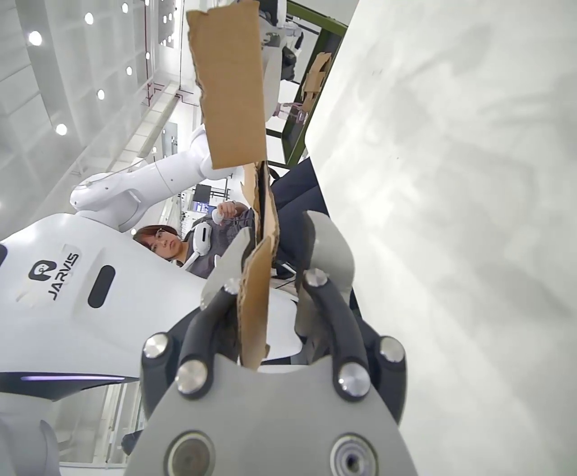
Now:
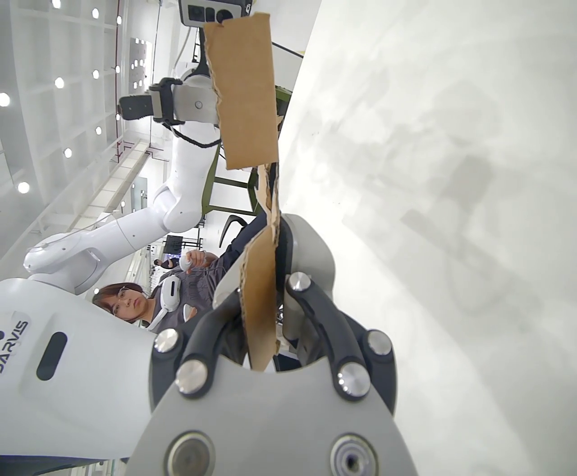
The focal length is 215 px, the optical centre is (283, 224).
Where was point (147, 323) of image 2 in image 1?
[181, 263]
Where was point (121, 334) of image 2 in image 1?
[163, 271]
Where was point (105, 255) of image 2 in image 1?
[146, 197]
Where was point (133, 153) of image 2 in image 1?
[163, 95]
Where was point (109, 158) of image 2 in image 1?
[140, 101]
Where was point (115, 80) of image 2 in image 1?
[144, 13]
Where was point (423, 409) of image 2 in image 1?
[459, 379]
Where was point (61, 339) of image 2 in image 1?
[109, 272]
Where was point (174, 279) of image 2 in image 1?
[205, 226]
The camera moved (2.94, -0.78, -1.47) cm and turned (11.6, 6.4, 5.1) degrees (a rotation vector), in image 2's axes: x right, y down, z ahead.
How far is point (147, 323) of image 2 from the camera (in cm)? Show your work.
In image 1: (181, 263)
Lens distortion: small
Corrected for the turn = (181, 263) rotated by (-11.6, -6.4, -5.1) degrees = (148, 326)
Shift in y = 326 - 323 = 3 px, too small to triangulate
Depth by eye: about 92.5 cm
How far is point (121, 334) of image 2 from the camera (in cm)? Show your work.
In image 1: (163, 271)
Lens distortion: too large to triangulate
Depth by eye: about 36.8 cm
